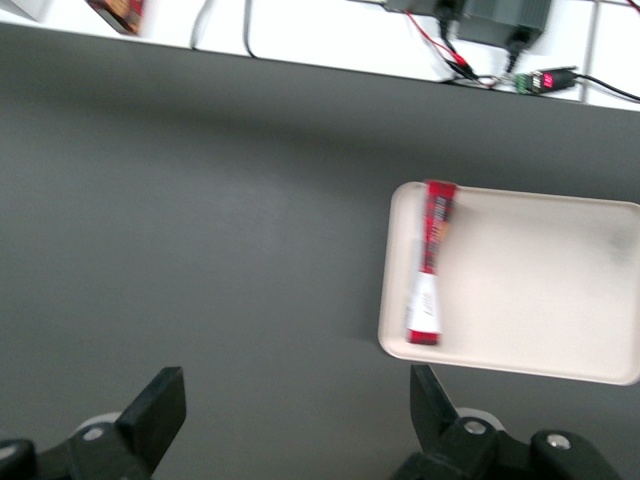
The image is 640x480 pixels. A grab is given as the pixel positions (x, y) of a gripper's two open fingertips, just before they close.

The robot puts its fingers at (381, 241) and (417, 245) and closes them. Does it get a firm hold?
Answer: No

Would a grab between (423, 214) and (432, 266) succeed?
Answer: No

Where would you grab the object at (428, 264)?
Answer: [[413, 230], [448, 238]]

